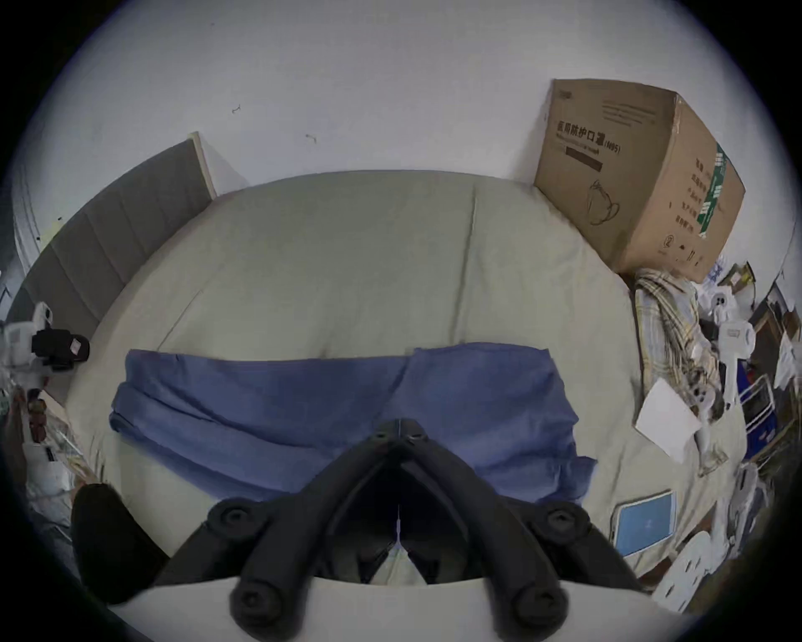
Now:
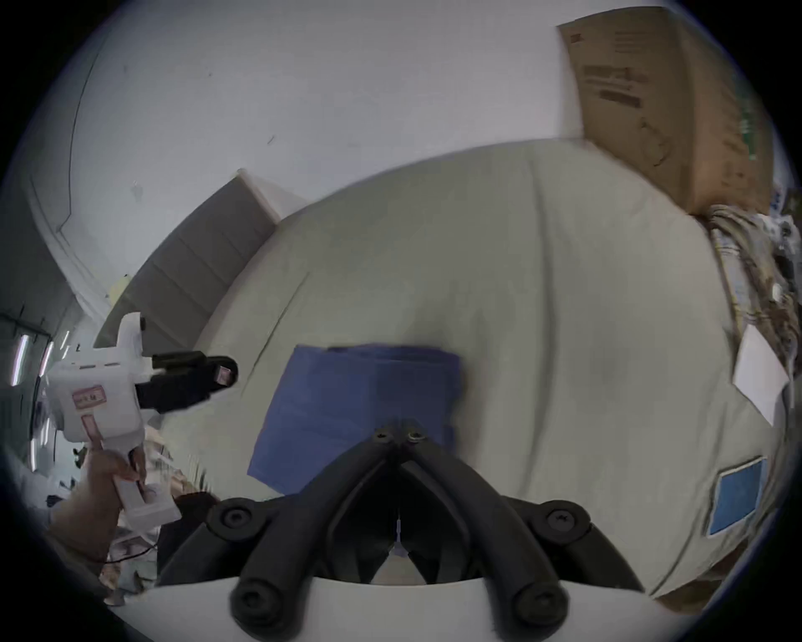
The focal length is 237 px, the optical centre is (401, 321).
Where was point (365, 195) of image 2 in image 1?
[304, 191]
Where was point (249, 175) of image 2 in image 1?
[201, 140]
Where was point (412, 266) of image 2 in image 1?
[327, 276]
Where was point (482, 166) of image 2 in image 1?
[425, 189]
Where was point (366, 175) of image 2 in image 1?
[312, 171]
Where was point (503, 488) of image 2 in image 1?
hidden
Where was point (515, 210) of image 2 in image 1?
[443, 240]
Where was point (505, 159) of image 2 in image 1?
[449, 188]
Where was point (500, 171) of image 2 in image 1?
[440, 199]
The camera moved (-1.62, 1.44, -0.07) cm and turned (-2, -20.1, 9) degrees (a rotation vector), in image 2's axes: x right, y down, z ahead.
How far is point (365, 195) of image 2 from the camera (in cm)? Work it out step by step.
In image 1: (304, 191)
Lens distortion: too large to triangulate
Estimated depth ≈ 75.6 cm
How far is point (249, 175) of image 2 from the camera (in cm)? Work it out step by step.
In image 1: (201, 140)
Lens distortion: too large to triangulate
Estimated depth ≈ 88.9 cm
